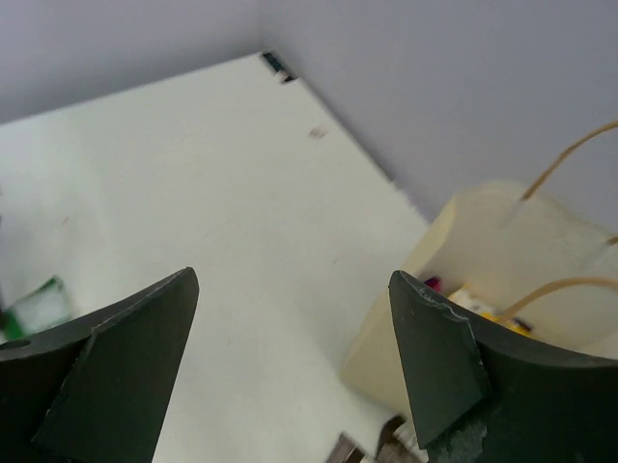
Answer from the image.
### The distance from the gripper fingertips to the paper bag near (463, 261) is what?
The fingertips are 30.0 cm from the paper bag near (463, 261).

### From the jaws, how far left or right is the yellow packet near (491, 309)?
21.0 cm right or so.

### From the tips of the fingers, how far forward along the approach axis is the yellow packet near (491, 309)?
12.3 cm in the pointing direction.

